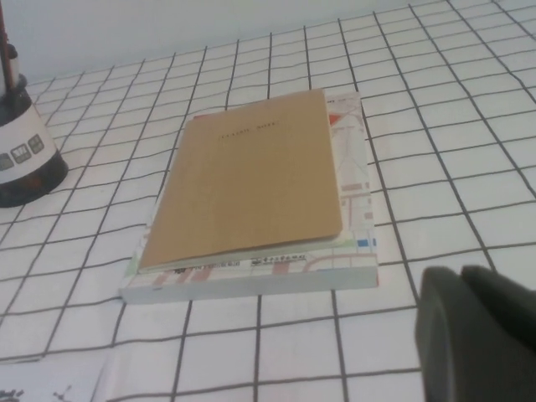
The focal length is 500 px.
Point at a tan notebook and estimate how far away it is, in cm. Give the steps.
Position in the image: (252, 183)
Edge pixels: (164, 192), (332, 162)
Size in the image = sqrt((332 - 164)**2 + (192 - 162)**2) = 171 px
Physical size ~ 13.9 cm
Distance = focal length * physical size / size in the image = 500 * 13.9 / 171 = 40.6 cm
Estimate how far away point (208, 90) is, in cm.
62.2
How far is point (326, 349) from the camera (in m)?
0.287
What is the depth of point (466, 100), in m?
0.466
